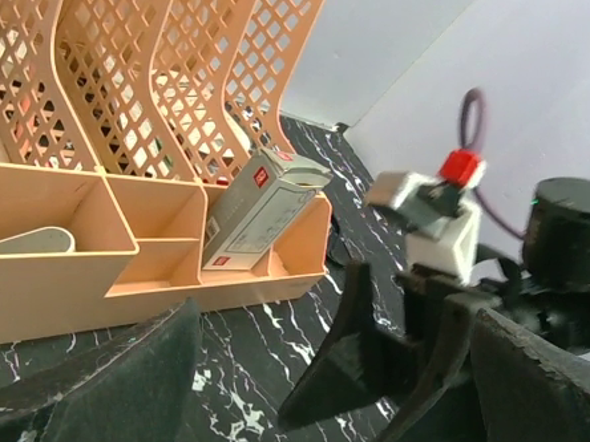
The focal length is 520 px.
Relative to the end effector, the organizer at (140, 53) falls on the left.
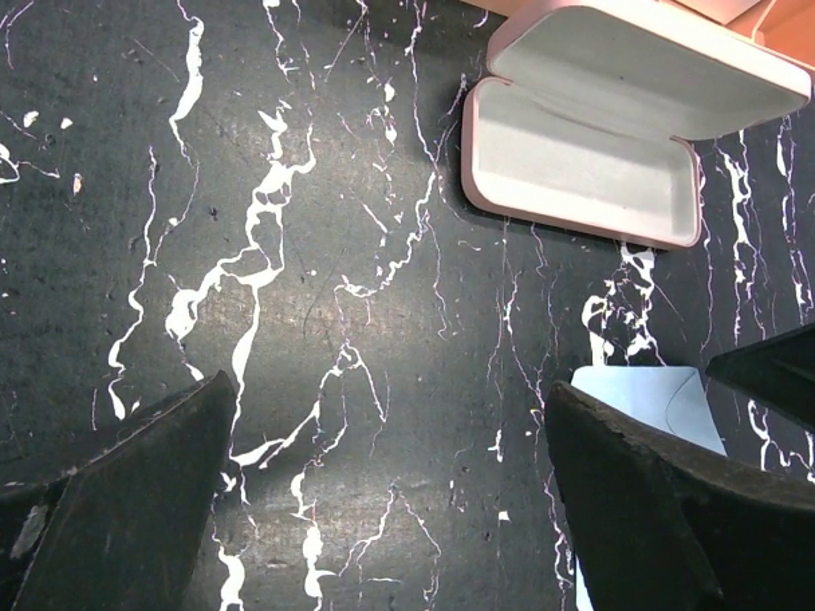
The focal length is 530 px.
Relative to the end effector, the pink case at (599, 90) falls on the right.
